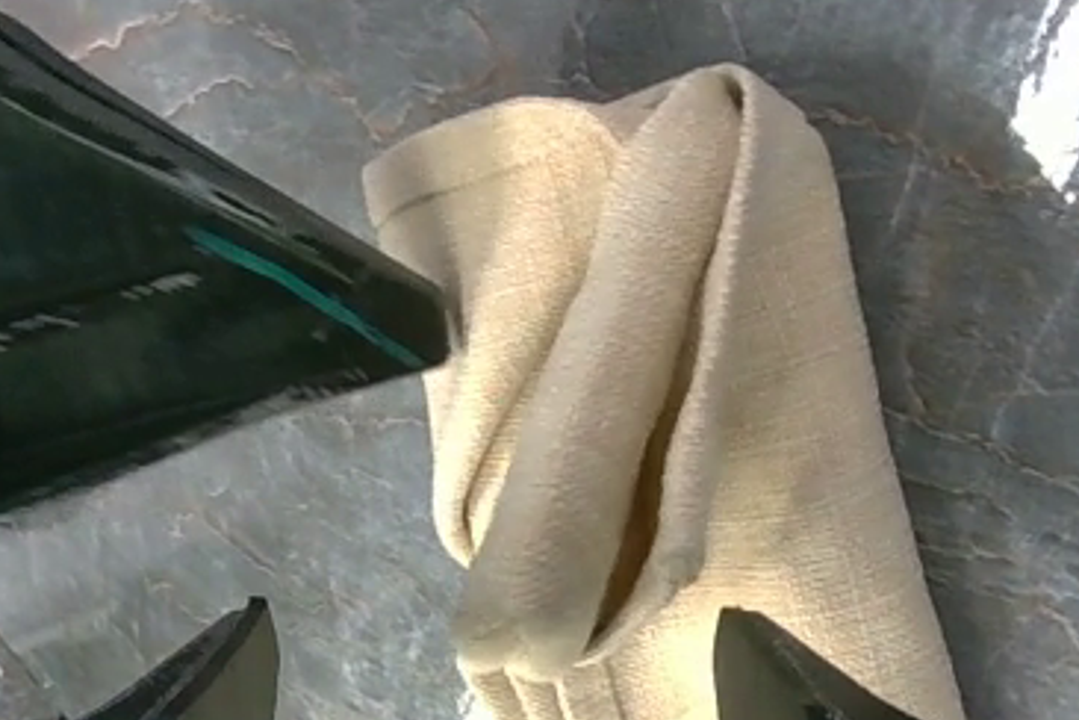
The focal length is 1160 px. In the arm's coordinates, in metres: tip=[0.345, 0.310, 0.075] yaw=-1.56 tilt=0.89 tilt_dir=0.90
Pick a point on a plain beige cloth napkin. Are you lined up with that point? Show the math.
Plain beige cloth napkin: pixel (655, 417)
Where the gripper would land if it went straight down: (495, 638)
Error right in the picture ~ 0.007 m
Error up in the picture ~ 0.026 m
Picture right, in the arm's axes = (cos(yaw), sin(yaw)) = (cos(-1.56), sin(-1.56)) = (0.011, -1.000)
Picture up, in the arm's axes = (-sin(yaw), cos(yaw)) = (1.000, 0.011)
Move = error right * picture right + error up * picture up = 0.007 * (0.011, -1.000) + 0.026 * (1.000, 0.011) = (0.026, -0.007) m
Goal = tip + move = (0.345, 0.310) + (0.026, -0.007) = (0.371, 0.303) m
Length of the move = sqrt(0.026**2 + (-0.007)**2) = 0.027 m
Lined up (within 0.02 m)? 0.027 >= 0.02, so no
